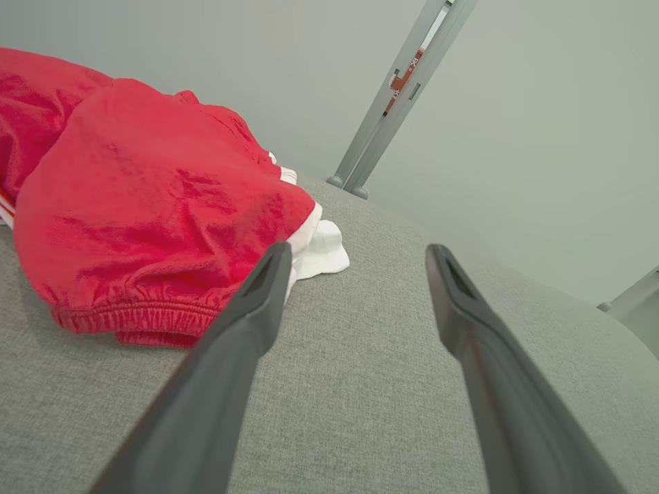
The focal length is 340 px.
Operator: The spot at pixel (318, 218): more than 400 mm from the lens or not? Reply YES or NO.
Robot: NO
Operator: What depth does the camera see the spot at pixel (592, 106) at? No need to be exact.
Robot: Its depth is about 66 cm.
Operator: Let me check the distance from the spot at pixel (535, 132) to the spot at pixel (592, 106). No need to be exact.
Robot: That's roughly 12 cm.
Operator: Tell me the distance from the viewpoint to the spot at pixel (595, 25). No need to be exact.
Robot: 57 cm from the camera.
